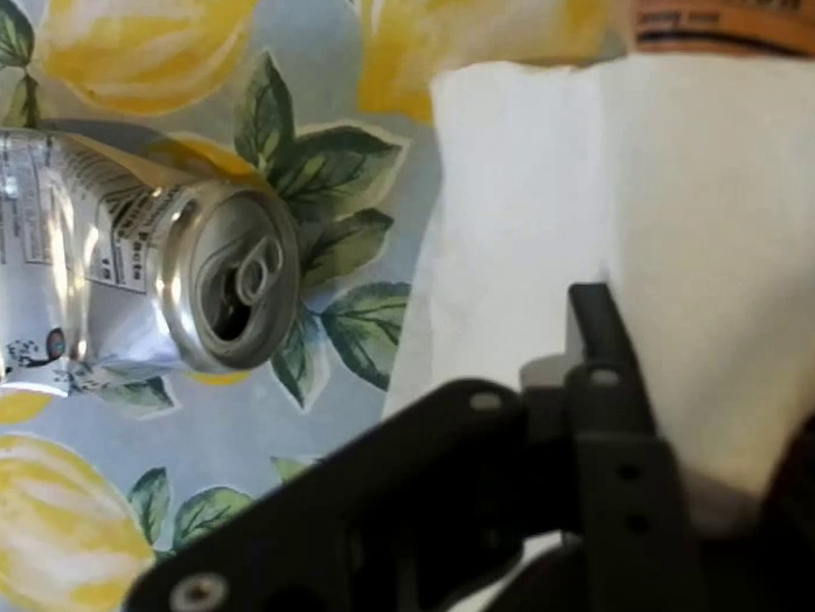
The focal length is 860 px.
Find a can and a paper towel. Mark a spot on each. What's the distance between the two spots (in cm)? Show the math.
Can: pixel (49, 263), depth ≈ 26.2 cm
Paper towel: pixel (671, 175), depth ≈ 14.6 cm
Offset in the image plane ≈ 16.3 cm
Depth offset = 26.2 - 14.6 = 11.6 cm
Total distance = sqrt(offset in the image plane^2 + depth offset^2) = sqrt(16.3^2 + 11.6^2) = 20.0 cm
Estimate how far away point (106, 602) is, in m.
0.32
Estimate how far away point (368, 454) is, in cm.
10.7
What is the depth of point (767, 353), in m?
0.13
